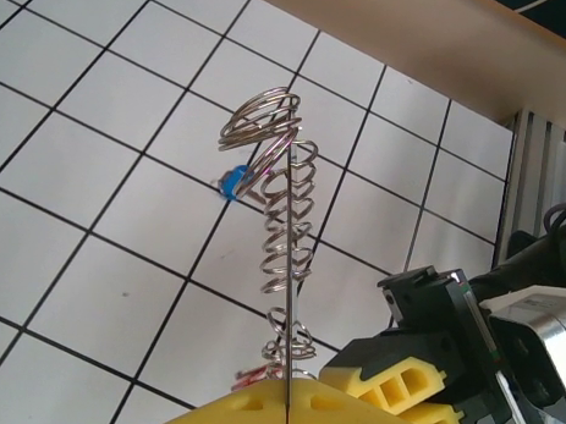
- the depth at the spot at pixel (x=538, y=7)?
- 589 millimetres
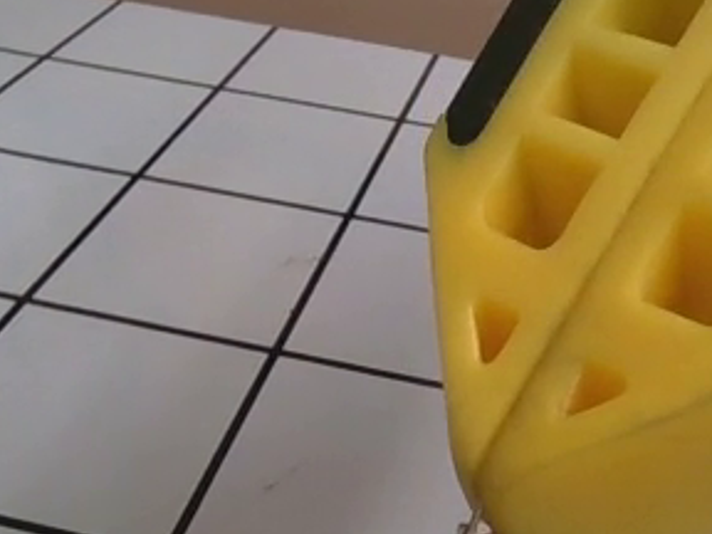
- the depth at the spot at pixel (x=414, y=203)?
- 457 millimetres
